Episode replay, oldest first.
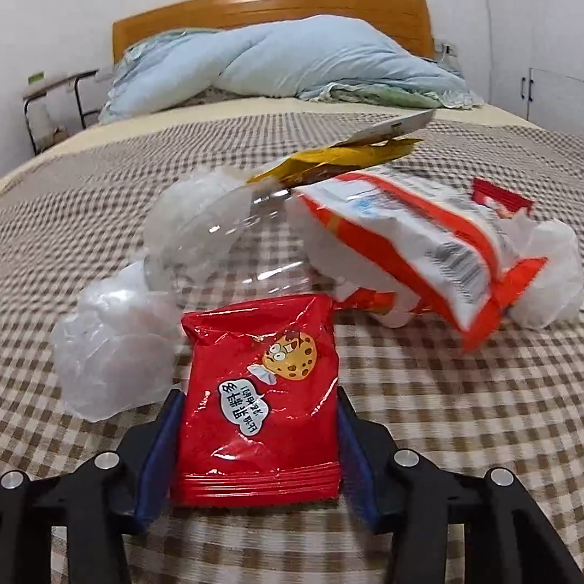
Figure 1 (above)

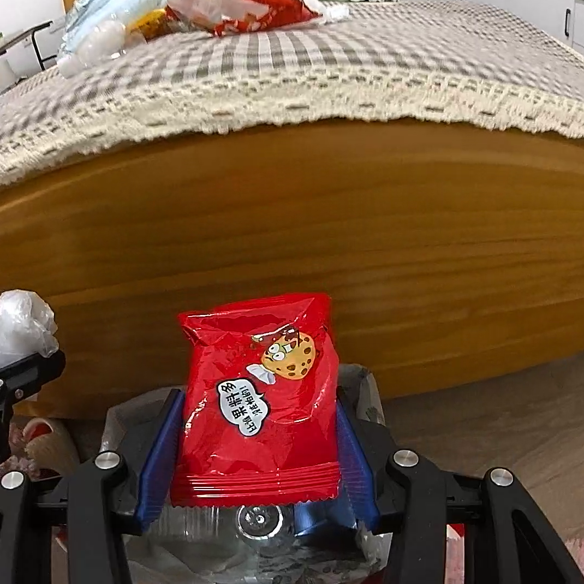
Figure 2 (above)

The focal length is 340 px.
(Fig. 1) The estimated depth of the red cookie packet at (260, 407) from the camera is 11.0 centimetres.
